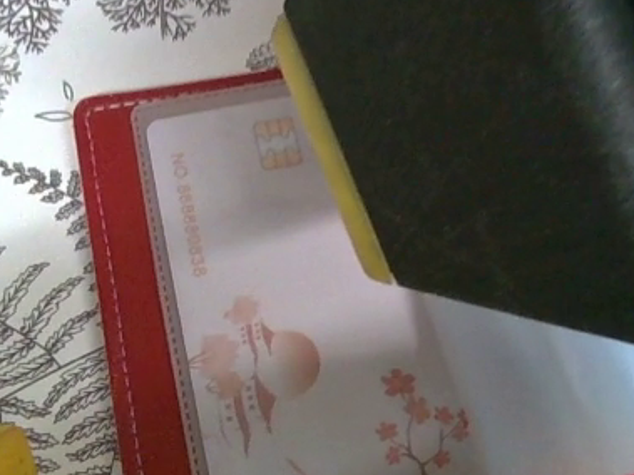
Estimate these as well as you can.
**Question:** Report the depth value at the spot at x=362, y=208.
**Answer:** 3.1 in.

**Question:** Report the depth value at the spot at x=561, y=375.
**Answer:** 4.9 in.

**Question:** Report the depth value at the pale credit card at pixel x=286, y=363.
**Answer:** 5.4 in.

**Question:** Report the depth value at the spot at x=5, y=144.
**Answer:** 5.7 in.

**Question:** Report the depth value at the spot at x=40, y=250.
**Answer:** 5.5 in.

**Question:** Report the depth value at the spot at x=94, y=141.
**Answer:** 5.7 in.

